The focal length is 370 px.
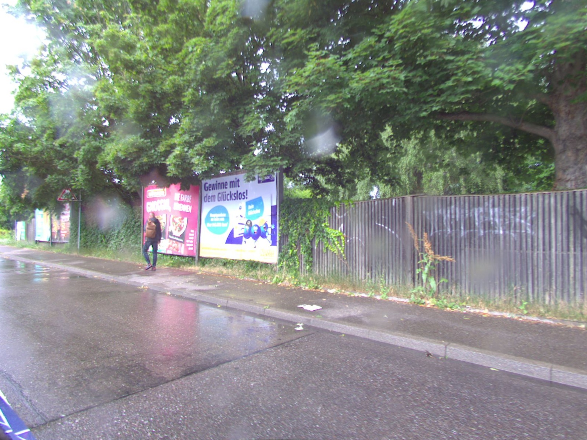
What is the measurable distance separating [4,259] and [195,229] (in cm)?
1257

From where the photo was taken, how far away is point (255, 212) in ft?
33.9

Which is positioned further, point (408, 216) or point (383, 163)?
point (383, 163)

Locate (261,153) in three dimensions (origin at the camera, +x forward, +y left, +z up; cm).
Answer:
(857, 75, 151)

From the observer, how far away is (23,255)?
1944 centimetres

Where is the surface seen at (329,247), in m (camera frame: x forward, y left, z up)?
(8.74, -0.85, -0.63)

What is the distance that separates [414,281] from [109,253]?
13.3 meters

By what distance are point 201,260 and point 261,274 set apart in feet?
10.3

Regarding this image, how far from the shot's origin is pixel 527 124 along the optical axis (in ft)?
23.5

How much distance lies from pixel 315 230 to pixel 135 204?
13.3 m

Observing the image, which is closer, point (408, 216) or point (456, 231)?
point (456, 231)

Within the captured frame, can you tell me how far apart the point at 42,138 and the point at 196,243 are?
9.36m

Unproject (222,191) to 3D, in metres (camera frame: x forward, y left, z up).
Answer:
(11.48, 2.25, 0.86)

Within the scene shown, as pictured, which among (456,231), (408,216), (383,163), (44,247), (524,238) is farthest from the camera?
(44,247)

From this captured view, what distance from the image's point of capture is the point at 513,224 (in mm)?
6297

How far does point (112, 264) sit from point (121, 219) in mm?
2643

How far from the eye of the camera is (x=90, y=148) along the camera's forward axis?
1405 cm

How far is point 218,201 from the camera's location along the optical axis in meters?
11.5

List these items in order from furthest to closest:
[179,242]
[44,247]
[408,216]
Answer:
[44,247] → [179,242] → [408,216]

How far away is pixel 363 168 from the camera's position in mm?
11016

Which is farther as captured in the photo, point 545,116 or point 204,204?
point 204,204

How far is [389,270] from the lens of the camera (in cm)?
774

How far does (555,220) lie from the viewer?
5.96 metres
